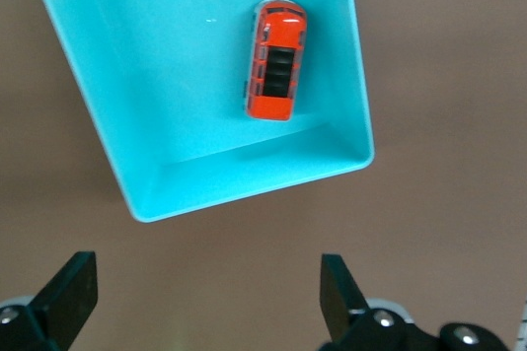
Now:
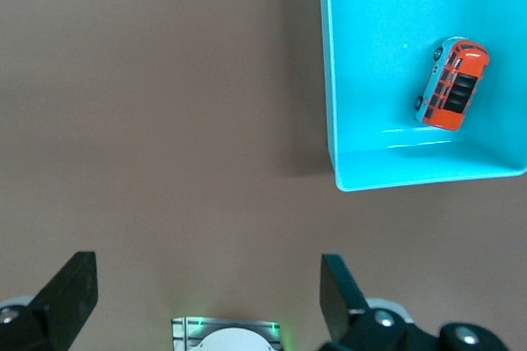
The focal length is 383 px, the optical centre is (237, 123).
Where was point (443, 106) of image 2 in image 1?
[262, 93]
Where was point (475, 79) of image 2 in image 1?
[293, 51]
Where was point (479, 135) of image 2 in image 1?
[330, 118]
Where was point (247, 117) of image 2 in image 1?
[36, 140]
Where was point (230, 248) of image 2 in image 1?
hidden
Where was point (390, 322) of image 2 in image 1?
on the gripper
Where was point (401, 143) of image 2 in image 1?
[240, 142]
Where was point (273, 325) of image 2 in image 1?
out of view
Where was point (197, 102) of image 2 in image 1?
out of view
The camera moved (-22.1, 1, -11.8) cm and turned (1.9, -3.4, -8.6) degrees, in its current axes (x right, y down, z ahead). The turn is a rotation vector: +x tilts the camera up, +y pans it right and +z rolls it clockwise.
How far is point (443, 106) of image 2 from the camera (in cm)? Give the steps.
Match in image 1: (262, 93)
Lens distortion: small
Without the rotation = (262, 93) rotated by (-1.9, 3.4, 8.6) degrees = (288, 111)
Parallax in x = 288 − 443 = -155 px
Pixels from centre = 288 − 237 = 51 px
Depth = (focal length × move right − pixels from centre × move ahead) / parallax = (383 × (-22.1) − 51 × (-11.8)) / (-155) = (-8464.3 − (-601.8)) / (-155) = -7862.5 / (-155) = 50.7 cm
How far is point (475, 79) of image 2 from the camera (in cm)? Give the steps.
Match in image 1: (293, 51)
Lens distortion: small
Without the rotation = (293, 51) rotated by (-1.9, 3.4, 8.6) degrees = (325, 74)
Parallax in x = 325 − 475 = -150 px
Pixels from centre = 325 − 237 = 88 px
Depth = (focal length × move right − pixels from centre × move ahead) / parallax = (383 × (-22.1) − 88 × (-11.8)) / (-150) = (-8464.3 − (-1038.4)) / (-150) = -7425.9 / (-150) = 49.5 cm
